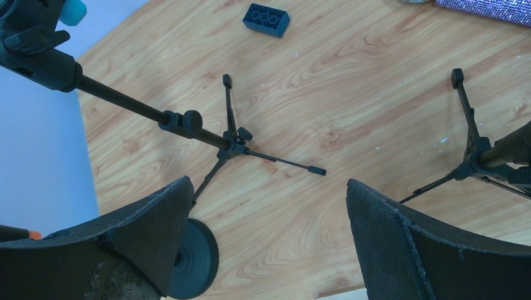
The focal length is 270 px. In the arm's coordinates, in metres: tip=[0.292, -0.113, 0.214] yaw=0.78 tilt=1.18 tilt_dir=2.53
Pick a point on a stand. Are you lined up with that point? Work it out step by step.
Stand: at (485, 159)
Spot straight below the gripper: (332, 205)
Gap right in the picture ~ 0.132 m
Gap up in the picture ~ 0.025 m
Picture right, in the arm's axes = (cos(yaw), sin(yaw)) = (cos(0.78), sin(0.78)) = (0.711, 0.703)
Picture up, in the arm's axes = (-sin(yaw), cos(yaw)) = (-0.703, 0.711)
Move = gap right * picture right + gap up * picture up = 0.132 * (0.711, 0.703) + 0.025 * (-0.703, 0.711) = (0.076, 0.111) m
Target = tip + move = (0.292, -0.113) + (0.076, 0.111) = (0.368, -0.002) m
Distance to move = sqrt(0.076**2 + 0.111**2) = 0.135 m
Lined up (within 0.02 m)? 0.135 >= 0.02, so no
